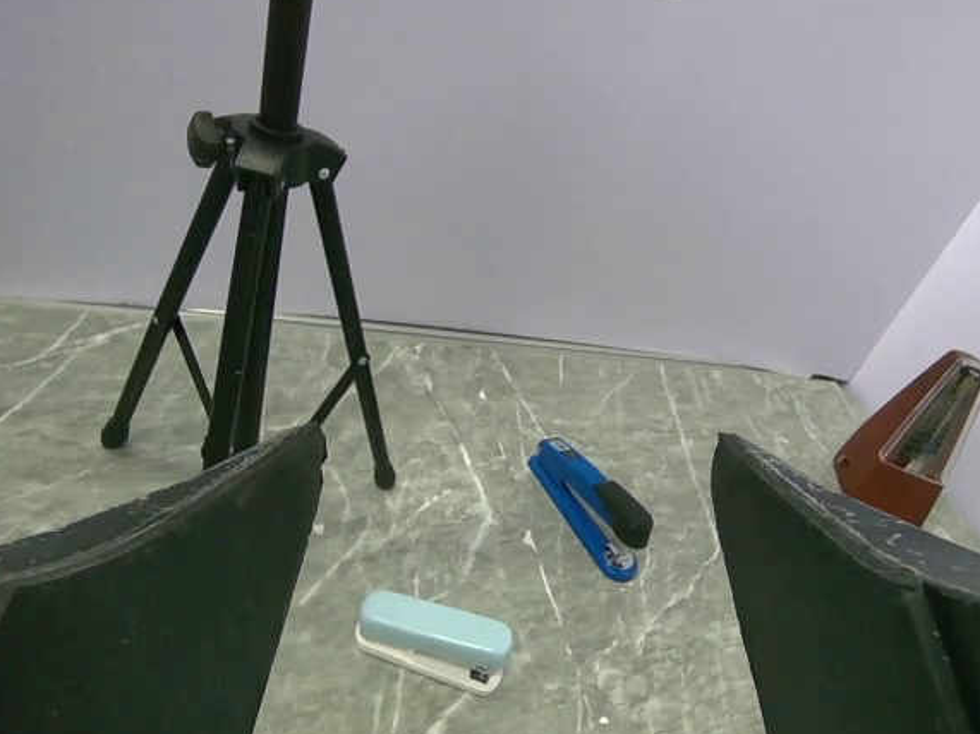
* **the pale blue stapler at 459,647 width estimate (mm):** 49
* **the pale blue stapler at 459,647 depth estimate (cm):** 43.7
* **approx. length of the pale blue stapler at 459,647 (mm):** 101
